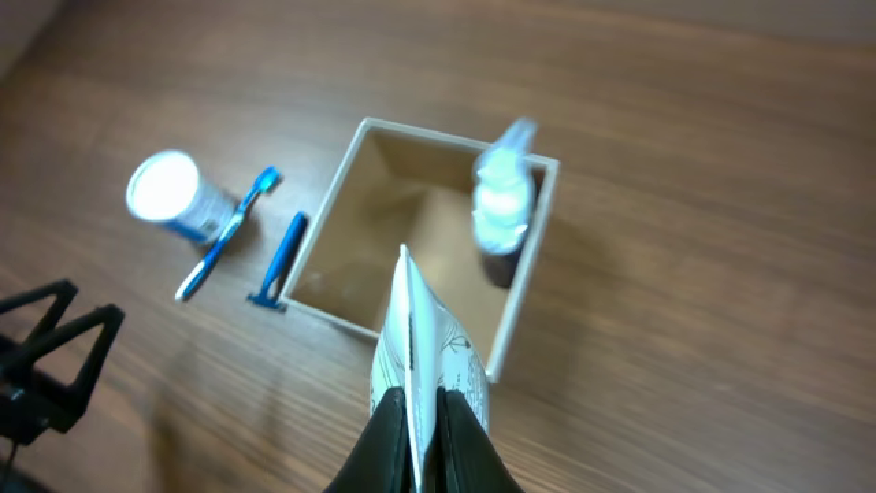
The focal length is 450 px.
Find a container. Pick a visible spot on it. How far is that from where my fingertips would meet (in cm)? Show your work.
Where the fingertips would meet: pixel (433, 408), depth ≈ 9.5 cm
Container: pixel (174, 199), depth ≈ 45.7 cm
Ahead = object depth − fingertip depth = 45.7 − 9.5 = 36.2 cm
Right of the fingertips ≈ -26.9 cm
Down from the fingertips ≈ -8.2 cm
Straight-line distance = √(ahead² + right² + down²) = √(36.2² + (-26.9)² + (-8.2)²) = 45.8 cm
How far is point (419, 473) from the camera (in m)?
0.068
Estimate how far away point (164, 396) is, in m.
0.464
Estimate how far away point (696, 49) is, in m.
0.505
